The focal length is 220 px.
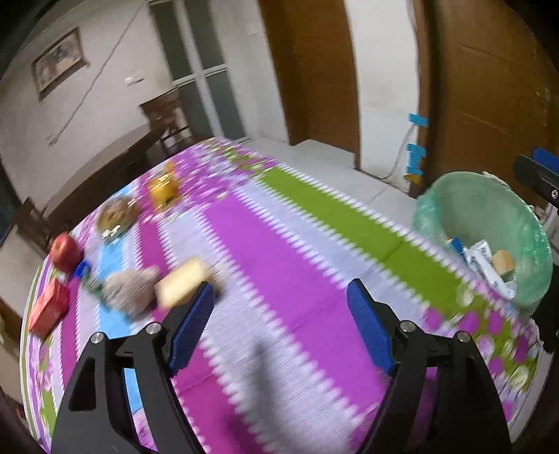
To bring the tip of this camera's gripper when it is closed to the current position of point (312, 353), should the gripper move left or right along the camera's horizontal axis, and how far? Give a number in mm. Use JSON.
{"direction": "right", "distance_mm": 21}

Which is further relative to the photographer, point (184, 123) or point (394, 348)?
point (184, 123)

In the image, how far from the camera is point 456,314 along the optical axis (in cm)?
12.3

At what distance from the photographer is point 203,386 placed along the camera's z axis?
0.411ft

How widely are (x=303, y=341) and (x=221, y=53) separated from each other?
2726mm

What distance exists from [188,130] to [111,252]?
2.13 m

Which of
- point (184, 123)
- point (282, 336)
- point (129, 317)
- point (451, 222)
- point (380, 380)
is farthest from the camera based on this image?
point (184, 123)

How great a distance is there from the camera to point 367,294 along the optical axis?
96 mm

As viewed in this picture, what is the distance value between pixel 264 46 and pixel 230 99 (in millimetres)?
823

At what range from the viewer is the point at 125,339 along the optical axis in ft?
0.21

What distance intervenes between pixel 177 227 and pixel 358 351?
0.863 ft

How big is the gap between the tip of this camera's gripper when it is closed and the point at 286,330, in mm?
45

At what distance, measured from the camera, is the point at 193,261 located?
183 mm

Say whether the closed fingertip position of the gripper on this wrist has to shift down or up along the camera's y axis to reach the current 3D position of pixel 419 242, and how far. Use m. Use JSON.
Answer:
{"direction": "up", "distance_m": 0.024}

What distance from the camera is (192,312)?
0.08 metres

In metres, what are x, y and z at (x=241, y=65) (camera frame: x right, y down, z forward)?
(-0.473, -1.921, 1.909)

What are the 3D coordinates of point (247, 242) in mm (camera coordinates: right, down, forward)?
(-37, 11, 228)

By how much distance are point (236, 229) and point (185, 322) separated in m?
0.17

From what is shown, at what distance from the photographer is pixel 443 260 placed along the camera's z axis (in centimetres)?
16.2

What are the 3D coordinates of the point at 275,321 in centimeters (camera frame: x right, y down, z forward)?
(-0.5, 7.0, 15.8)

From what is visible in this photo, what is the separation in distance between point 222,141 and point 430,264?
1.697 ft

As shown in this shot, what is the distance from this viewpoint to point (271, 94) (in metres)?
1.93

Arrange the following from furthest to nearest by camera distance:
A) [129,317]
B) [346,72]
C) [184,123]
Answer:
[184,123], [346,72], [129,317]

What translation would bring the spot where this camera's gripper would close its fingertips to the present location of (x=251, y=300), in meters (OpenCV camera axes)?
(-0.027, 0.024, 0.046)

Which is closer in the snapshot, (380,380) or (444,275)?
(380,380)

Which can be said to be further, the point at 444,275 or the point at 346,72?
the point at 346,72

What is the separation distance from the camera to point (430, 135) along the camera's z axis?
1.00 meters
